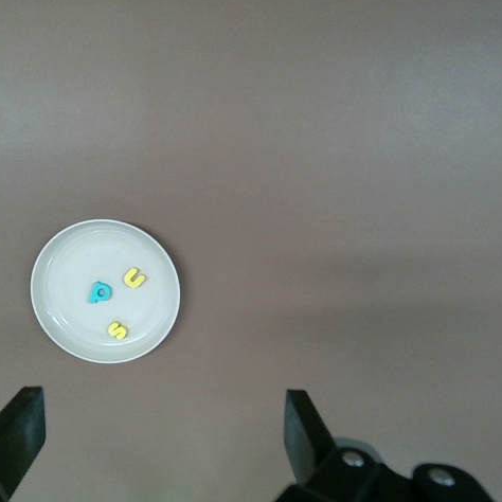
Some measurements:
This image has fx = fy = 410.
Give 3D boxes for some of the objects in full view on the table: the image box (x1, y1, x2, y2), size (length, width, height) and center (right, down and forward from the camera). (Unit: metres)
- white plate: [31, 219, 180, 363]; [0.193, 0.192, 0.018]; [-0.194, 0.056, 0.536] m

